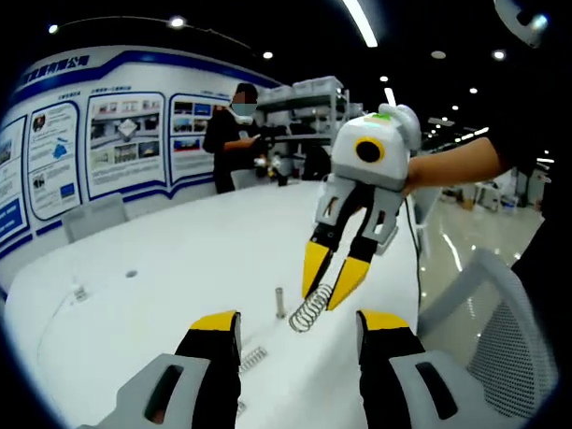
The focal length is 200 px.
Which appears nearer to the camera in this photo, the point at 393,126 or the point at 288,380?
the point at 393,126

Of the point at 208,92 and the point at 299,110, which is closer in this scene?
the point at 208,92

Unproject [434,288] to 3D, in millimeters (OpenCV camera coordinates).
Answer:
(1282, 638, 1278)

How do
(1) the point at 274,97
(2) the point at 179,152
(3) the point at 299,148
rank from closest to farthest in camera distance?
1. (2) the point at 179,152
2. (1) the point at 274,97
3. (3) the point at 299,148

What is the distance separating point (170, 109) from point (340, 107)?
2.461 meters

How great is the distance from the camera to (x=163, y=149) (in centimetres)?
182.3

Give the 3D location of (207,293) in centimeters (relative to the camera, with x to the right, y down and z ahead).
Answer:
(-15.9, 15.5, 35.1)

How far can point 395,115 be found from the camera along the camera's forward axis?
0.150 meters

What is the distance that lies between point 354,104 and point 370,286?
11.050 feet

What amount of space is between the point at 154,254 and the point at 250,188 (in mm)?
1096

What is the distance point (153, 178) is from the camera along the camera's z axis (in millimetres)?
1807

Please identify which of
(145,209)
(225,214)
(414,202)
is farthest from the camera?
(145,209)

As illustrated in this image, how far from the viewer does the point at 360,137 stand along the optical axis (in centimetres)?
15.0

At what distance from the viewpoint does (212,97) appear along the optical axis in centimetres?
218.4

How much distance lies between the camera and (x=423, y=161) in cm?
22.4

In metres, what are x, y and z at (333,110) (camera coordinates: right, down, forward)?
(0.519, -1.175, 1.972)

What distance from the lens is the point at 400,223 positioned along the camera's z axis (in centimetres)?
69.7

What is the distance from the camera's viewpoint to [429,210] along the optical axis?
2.689 ft

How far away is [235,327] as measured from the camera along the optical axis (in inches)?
3.45

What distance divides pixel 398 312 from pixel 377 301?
1.91 inches

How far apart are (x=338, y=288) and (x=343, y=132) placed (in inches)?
5.22

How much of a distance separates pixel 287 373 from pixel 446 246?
268.1 centimetres

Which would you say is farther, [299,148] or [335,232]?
[299,148]
